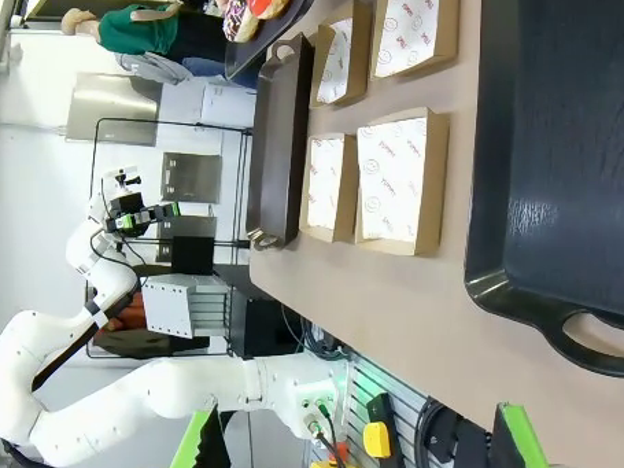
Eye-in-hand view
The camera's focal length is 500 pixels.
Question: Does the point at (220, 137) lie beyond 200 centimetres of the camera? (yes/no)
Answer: Yes

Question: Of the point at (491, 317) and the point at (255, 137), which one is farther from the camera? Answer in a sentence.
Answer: My answer is the point at (255, 137).

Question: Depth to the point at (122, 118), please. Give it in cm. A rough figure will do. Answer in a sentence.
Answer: The point at (122, 118) sits about 396 centimetres away.

